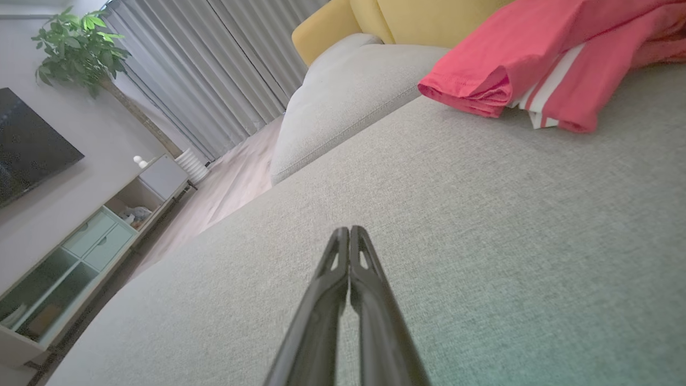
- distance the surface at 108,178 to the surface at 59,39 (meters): 1.3
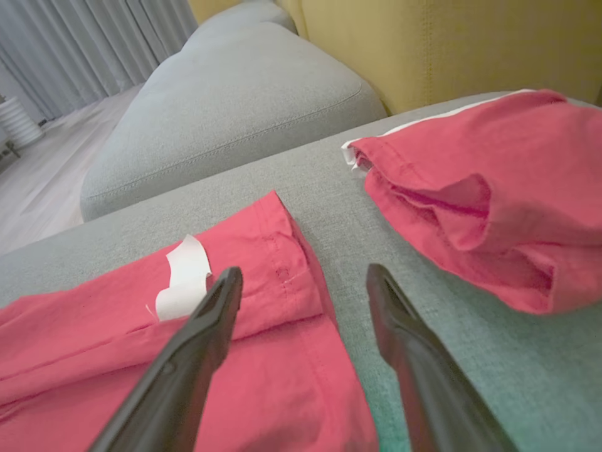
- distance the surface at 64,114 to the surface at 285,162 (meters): 4.0
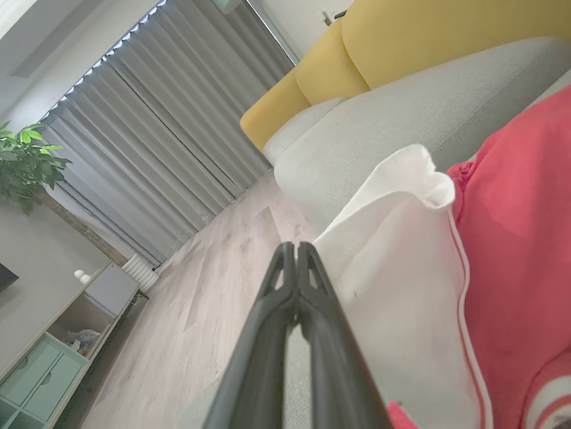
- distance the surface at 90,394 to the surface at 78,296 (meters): 0.7
